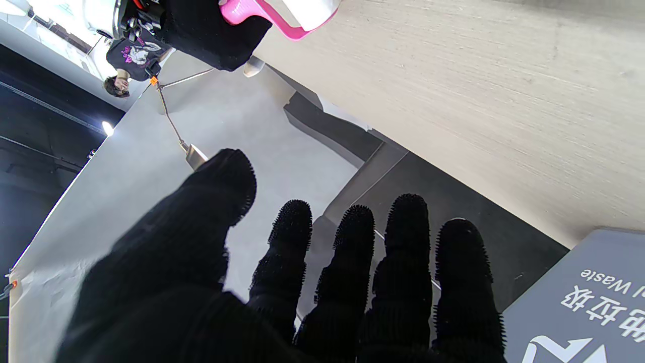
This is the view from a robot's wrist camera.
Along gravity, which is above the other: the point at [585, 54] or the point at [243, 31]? point at [243, 31]
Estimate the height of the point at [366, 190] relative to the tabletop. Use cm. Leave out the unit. 9.5
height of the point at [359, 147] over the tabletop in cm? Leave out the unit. 2.6
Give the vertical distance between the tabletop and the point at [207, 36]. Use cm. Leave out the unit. 10.8
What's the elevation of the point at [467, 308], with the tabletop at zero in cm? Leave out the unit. 14.0
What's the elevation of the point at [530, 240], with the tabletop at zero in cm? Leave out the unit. 0.0
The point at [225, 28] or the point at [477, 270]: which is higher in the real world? point at [477, 270]
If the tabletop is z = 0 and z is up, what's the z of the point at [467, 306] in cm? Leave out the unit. 14.0
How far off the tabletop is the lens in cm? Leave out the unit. 14.0
